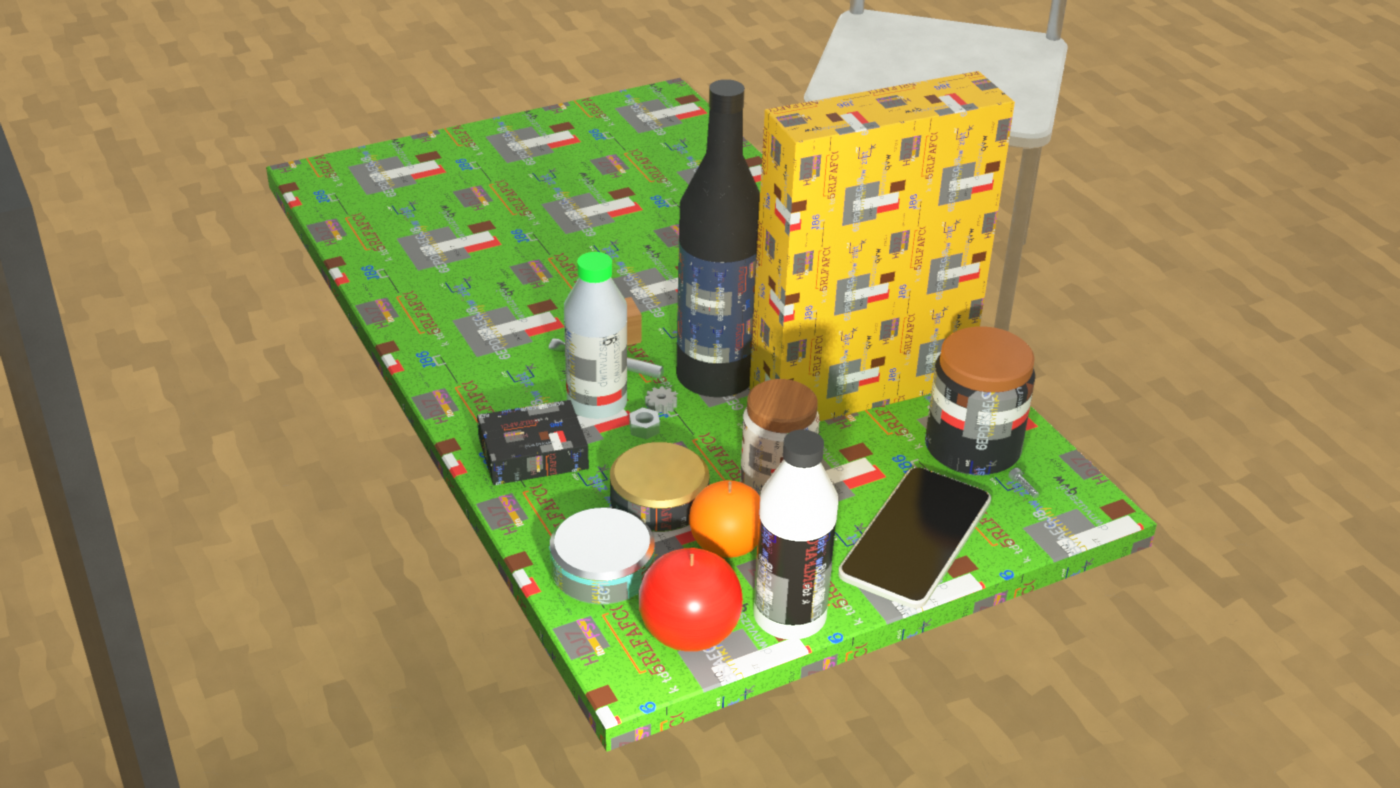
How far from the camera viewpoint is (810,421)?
1397 millimetres

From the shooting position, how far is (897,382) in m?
1.553

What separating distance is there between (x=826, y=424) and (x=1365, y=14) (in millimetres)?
3448

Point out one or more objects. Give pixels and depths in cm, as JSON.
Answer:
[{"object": "nut", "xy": [644, 423], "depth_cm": 153.5}, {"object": "can", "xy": [601, 555], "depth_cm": 134.5}]

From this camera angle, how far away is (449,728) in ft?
7.910

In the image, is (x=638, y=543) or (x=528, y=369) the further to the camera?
(x=528, y=369)

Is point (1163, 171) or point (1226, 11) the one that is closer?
point (1163, 171)

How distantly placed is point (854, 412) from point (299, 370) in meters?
1.753

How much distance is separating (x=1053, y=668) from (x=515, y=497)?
1.326m

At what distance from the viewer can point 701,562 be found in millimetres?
1284

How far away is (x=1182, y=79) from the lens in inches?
160.68

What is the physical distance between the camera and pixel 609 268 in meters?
1.463

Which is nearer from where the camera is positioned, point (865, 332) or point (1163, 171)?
point (865, 332)

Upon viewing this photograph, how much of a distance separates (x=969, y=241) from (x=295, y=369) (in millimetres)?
1868

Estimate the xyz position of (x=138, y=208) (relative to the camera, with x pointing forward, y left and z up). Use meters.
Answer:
(3.497, 1.169, 0.386)

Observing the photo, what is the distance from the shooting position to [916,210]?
1.439 m

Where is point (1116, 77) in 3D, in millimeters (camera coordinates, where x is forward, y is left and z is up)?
(4081, -1012, 769)

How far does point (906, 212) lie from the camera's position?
143.6 centimetres
